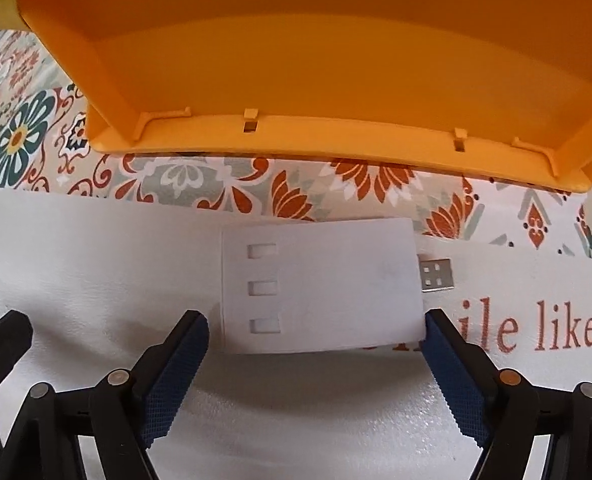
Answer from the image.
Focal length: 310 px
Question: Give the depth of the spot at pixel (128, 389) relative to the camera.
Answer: It's 7cm away.

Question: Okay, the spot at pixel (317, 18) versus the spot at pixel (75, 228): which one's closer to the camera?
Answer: I'd say the spot at pixel (317, 18).

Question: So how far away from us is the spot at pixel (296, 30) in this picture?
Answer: 8cm or so.

